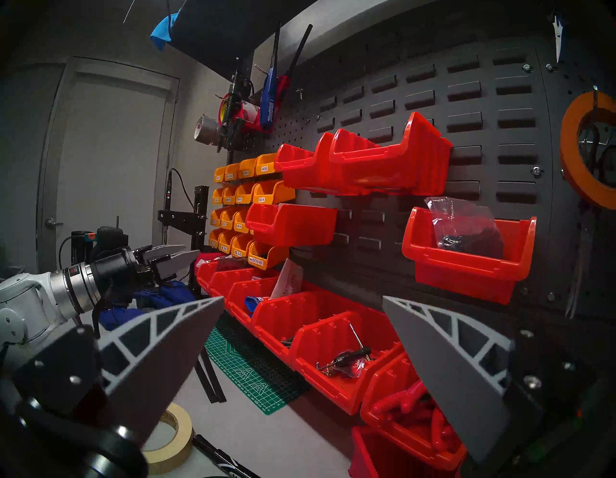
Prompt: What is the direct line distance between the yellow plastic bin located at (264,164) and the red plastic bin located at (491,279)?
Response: Approximately 51.1 cm.

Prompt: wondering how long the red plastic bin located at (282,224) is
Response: Approximately 17.6 cm.

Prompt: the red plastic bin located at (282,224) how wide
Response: Approximately 7.4 cm.

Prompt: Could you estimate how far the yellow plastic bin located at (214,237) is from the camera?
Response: Approximately 82.2 cm.

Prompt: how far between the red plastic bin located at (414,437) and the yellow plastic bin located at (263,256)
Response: Approximately 51.4 cm.

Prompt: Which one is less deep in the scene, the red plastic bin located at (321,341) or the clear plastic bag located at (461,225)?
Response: The clear plastic bag.

